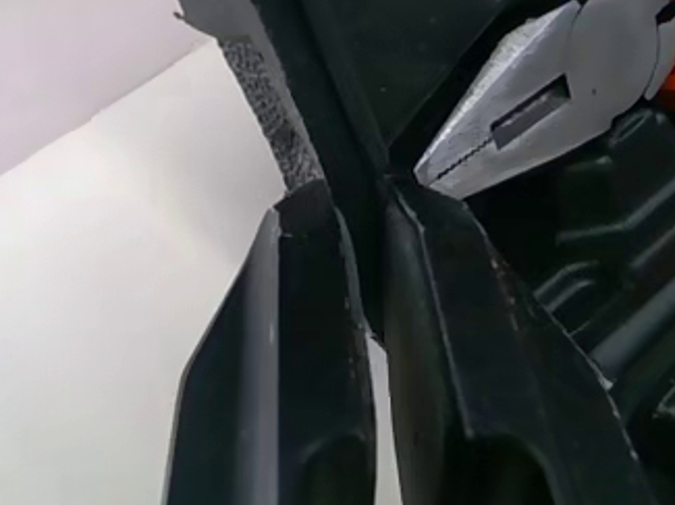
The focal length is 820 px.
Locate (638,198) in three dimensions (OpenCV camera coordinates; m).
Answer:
(0.046, -0.009, 0.129)

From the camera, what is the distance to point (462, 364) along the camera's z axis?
2.64 inches

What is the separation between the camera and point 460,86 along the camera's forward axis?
111 mm

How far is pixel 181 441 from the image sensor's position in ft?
0.211

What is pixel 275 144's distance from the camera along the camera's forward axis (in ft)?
0.347

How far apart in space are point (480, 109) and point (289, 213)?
3.5 cm

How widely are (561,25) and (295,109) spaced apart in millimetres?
44

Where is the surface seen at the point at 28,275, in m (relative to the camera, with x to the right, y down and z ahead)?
(-0.062, 0.005, 0.162)

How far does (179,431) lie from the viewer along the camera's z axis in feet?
0.214

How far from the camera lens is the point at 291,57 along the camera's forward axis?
0.088 m

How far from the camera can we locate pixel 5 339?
153 mm

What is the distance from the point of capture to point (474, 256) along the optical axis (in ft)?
0.261

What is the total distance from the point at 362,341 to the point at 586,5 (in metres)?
0.067

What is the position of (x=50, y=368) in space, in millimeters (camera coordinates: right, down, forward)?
(-51, 21, 147)

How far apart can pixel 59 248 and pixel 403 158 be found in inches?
3.44

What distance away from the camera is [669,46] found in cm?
12.2
